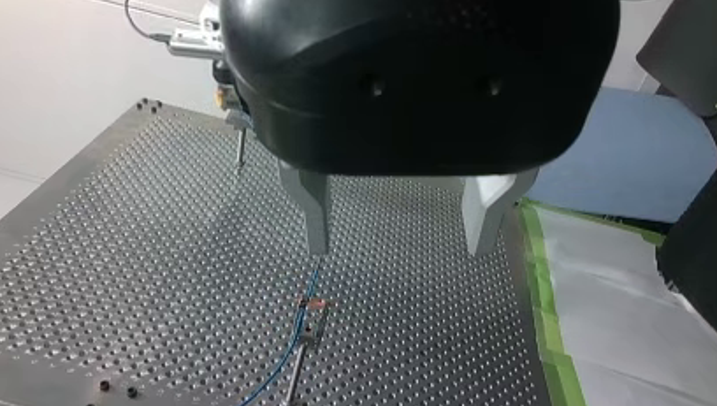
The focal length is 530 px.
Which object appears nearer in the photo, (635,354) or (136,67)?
(635,354)

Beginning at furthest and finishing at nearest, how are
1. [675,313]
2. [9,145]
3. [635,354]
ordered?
[9,145] > [675,313] > [635,354]

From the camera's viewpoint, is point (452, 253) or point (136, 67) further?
point (136, 67)

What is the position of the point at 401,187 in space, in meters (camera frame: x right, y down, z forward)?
(0.086, -0.032, 1.070)

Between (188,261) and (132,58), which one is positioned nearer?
(188,261)

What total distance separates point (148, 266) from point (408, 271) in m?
0.389

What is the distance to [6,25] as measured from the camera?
5.106 ft

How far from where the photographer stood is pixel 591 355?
792mm

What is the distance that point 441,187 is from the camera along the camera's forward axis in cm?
110.7

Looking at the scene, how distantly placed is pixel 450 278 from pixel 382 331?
0.600 ft

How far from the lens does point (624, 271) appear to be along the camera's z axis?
1.013 m

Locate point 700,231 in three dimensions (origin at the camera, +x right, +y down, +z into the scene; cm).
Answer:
(64.4, 5.3, 100.8)

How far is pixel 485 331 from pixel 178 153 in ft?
2.045

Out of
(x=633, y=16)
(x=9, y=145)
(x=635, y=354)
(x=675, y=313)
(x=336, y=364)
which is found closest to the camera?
(x=336, y=364)

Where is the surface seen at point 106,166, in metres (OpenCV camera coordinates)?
(-0.425, -0.062, 0.906)

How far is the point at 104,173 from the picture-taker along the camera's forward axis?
88.8 cm

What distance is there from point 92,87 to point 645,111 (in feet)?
5.161

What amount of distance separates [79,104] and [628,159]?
1.562 m

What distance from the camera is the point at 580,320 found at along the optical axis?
85.6 cm

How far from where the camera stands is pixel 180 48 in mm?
731

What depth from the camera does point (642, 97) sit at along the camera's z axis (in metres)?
1.459

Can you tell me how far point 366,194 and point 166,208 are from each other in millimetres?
362

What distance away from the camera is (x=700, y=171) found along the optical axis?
126.0 cm
